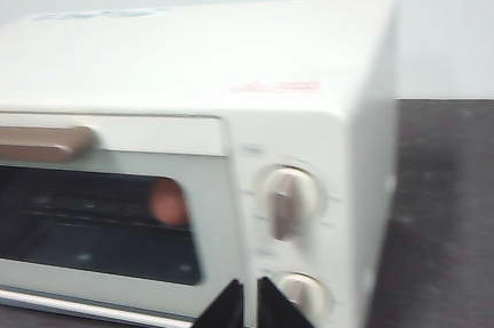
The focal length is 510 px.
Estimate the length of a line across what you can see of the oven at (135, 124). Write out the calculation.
Real size ≈ 26.0 cm
Opposite edges: (135, 10), (135, 324)
Size in pixels = 324 - 10 = 314 px
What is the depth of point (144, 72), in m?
0.316
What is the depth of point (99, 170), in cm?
31.0
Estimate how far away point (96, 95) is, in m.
0.294
